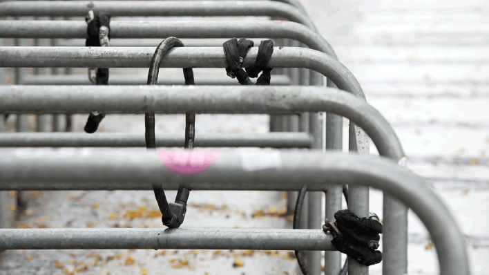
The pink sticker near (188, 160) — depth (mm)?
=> 775
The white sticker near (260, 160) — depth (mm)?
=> 771
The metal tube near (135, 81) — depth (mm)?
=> 1703
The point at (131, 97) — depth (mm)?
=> 842
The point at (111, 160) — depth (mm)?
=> 765
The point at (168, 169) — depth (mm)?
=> 769
